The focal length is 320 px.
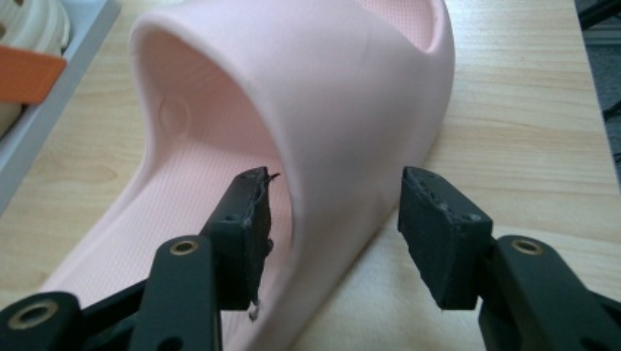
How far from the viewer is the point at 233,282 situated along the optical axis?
2.85 inches

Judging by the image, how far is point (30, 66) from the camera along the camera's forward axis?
193 mm

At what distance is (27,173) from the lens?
191 millimetres

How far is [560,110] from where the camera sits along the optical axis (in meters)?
0.148

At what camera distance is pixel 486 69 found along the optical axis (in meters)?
0.166

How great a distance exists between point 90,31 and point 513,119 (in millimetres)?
282

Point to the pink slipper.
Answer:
(330, 94)

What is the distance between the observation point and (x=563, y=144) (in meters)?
0.140

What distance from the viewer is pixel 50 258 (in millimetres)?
161

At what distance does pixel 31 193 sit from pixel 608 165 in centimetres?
29.2

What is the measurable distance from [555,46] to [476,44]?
0.124 ft

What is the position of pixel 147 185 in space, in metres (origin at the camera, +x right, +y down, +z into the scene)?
(-0.085, 0.005, 0.165)

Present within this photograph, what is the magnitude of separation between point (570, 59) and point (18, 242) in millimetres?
303

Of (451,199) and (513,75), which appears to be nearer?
(451,199)

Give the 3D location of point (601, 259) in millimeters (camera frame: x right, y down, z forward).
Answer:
(108, 31, 118)

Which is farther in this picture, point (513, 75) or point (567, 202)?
point (513, 75)

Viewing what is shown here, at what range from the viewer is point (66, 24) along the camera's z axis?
0.232 metres

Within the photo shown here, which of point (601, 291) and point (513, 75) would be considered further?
point (513, 75)
